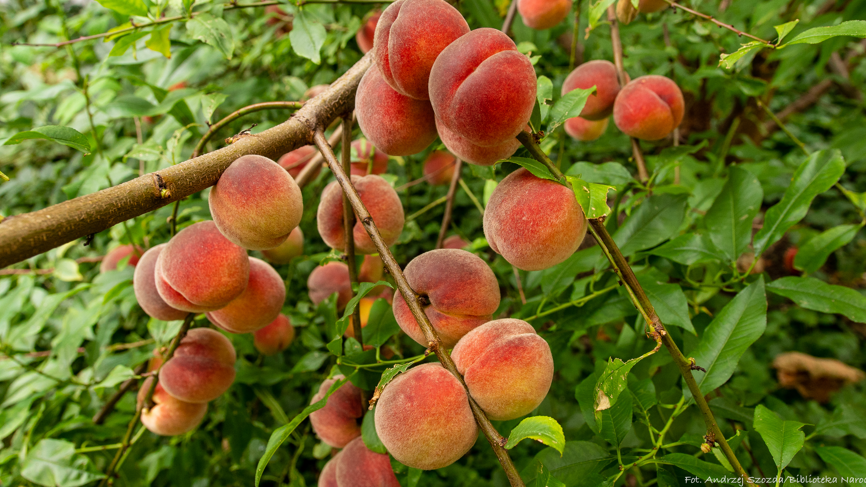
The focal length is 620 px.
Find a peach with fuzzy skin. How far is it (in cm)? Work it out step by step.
Position in the image: (483, 88)
Edge pixels: (473, 30), (494, 146)
Span in the image = sqrt((494 - 473)^2 + (146 - 30)^2) = 118 px
Real span: about 6.1 cm
Distance = focal length * real span / span in the image = 620 * 6.1 / 118 = 32.1 cm
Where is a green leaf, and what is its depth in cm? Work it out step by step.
Position in the image: (730, 336)
Edge pixels: (687, 391), (761, 276)
Span in the image = sqrt((761 - 687)^2 + (391 - 276)^2) = 137 px
Real span: about 9.0 cm
Distance = focal length * real span / span in the image = 620 * 9.0 / 137 = 40.7 cm
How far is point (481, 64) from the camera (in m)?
0.322
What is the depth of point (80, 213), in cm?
28.1
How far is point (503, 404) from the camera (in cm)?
33.1
